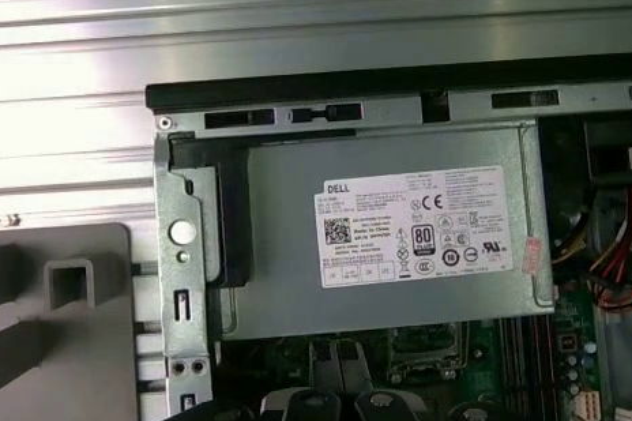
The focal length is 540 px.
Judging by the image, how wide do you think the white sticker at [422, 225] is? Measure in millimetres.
42 millimetres
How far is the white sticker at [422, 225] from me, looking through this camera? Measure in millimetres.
215 millimetres
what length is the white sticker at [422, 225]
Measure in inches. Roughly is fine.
3 inches
